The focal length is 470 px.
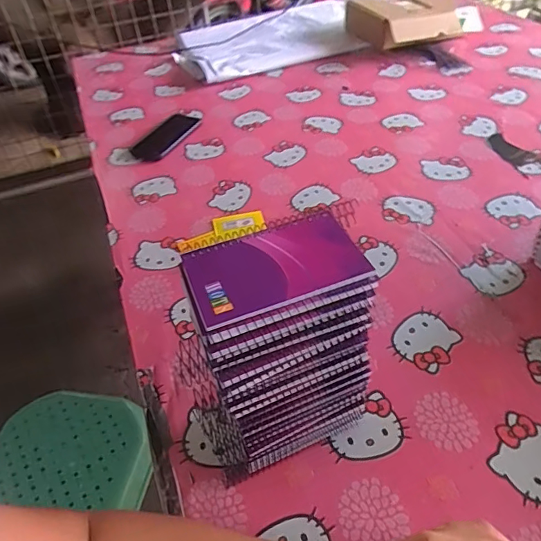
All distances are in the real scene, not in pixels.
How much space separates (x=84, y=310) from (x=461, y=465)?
5.314 ft

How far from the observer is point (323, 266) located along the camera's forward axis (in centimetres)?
34.9

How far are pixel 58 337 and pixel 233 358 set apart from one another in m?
1.660

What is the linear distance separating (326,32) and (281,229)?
1094 mm

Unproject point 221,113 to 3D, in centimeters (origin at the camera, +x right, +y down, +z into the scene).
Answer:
(-11.0, -35.4, 106.3)

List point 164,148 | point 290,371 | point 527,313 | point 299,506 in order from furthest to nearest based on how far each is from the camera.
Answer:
1. point 164,148
2. point 527,313
3. point 299,506
4. point 290,371

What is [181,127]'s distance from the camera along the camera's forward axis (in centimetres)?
99.4

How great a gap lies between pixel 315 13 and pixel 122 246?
3.356 feet

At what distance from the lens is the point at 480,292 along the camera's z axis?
0.632 m

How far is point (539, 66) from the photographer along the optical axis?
1107mm

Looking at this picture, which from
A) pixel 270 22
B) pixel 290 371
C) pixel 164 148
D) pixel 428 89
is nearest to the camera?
pixel 290 371

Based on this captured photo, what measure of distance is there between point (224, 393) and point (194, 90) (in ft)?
3.160

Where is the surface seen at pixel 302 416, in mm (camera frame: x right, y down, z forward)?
(30, 137, 441)

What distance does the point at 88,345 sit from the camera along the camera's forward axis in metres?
1.805

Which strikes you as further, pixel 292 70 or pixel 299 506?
pixel 292 70

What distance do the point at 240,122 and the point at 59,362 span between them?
1.273 meters

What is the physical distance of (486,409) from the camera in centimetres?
50.8

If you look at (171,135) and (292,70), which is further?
(292,70)

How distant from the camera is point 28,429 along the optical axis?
2.691 feet

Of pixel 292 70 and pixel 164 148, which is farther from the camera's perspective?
pixel 292 70

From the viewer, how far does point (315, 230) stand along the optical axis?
37.9 cm

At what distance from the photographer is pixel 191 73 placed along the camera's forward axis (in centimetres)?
126.9

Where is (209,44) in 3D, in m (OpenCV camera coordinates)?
(-0.164, -0.613, 1.277)
